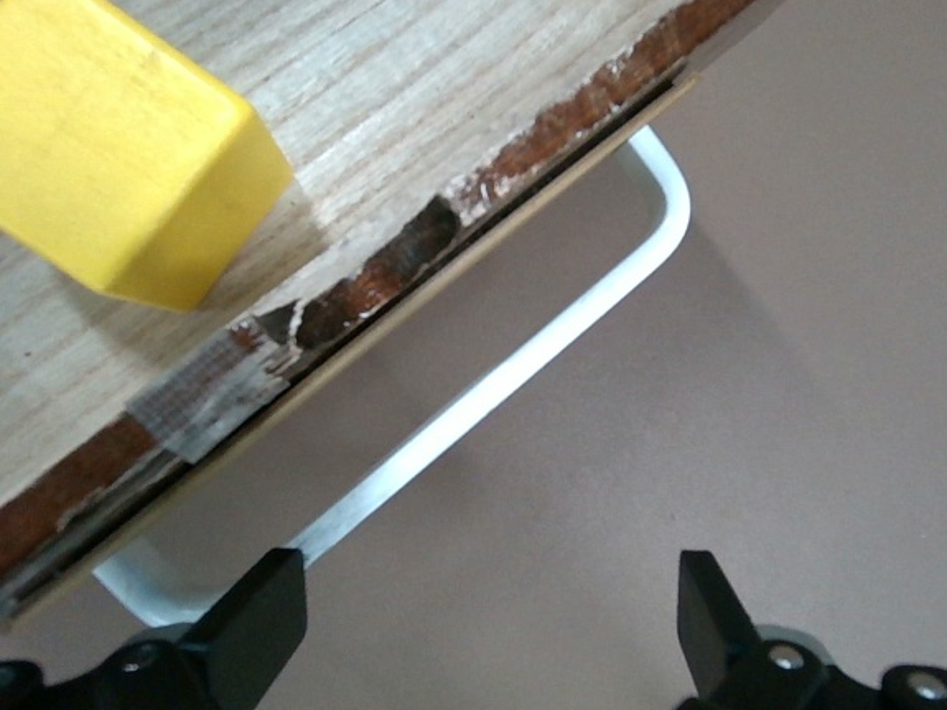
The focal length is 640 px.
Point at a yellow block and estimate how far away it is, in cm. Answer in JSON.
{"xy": [140, 172], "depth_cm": 12.3}
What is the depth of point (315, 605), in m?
0.283
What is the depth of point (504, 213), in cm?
13.0
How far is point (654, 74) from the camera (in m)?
0.125
